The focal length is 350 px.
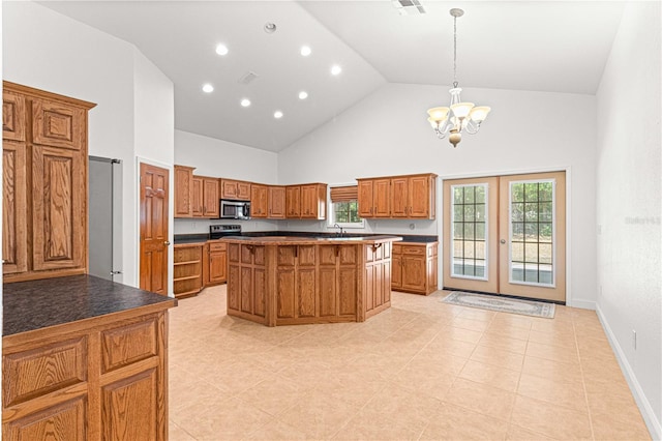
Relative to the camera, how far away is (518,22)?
3545 mm

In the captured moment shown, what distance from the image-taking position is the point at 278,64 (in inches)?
218

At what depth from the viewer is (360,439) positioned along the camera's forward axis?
2.16m

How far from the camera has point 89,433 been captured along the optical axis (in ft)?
4.89

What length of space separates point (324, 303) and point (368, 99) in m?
4.60

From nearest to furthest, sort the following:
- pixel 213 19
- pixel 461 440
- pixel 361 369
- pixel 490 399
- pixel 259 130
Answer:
pixel 461 440, pixel 490 399, pixel 361 369, pixel 213 19, pixel 259 130

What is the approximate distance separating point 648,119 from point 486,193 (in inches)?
142

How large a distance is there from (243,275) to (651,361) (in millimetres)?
3899

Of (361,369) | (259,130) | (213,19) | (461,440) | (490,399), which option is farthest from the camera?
(259,130)

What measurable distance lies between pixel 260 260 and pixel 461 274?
3.79 meters

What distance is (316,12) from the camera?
178 inches

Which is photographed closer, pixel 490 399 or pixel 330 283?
pixel 490 399

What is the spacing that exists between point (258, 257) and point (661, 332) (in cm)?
363

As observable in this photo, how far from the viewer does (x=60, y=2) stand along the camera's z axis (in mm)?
3609

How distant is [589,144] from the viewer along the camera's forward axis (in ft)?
16.5

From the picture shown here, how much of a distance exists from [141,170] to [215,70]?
196 cm

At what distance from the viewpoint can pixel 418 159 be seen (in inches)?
259

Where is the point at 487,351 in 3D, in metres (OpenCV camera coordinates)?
(1.57, 1.31, 3.52)

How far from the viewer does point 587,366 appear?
10.4 ft

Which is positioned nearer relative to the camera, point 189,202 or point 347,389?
point 347,389

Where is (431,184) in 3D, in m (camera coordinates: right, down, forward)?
(1.79, -0.63, 6.24)

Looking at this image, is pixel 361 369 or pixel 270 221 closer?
pixel 361 369

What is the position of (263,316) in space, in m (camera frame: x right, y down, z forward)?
(-0.83, 1.17, 4.28)
